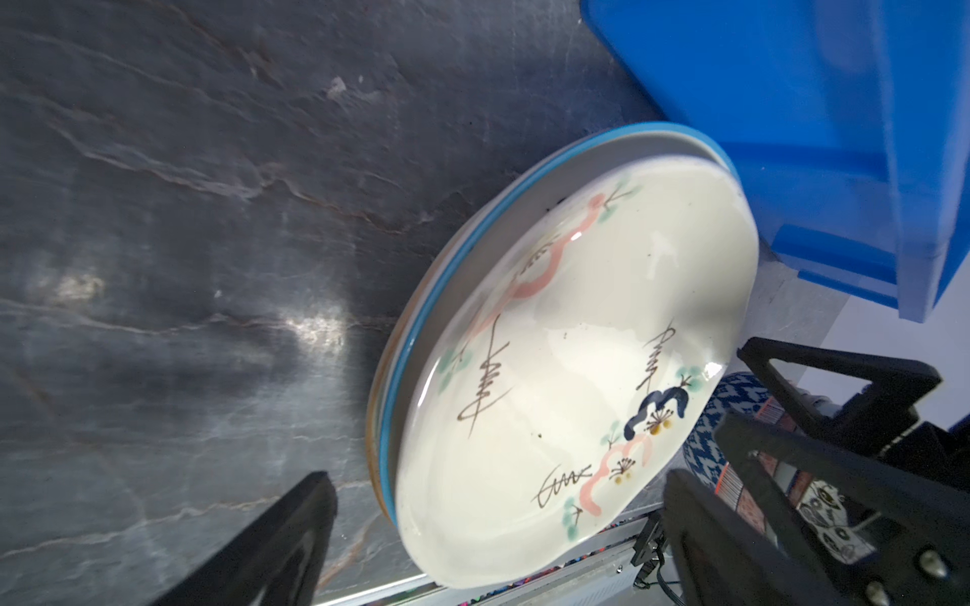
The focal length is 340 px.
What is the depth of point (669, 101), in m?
0.152
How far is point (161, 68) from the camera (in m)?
0.078
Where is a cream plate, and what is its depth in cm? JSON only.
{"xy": [581, 356], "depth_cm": 15.6}
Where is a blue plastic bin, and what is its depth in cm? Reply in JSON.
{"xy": [826, 89], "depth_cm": 10.7}
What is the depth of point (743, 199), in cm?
14.1
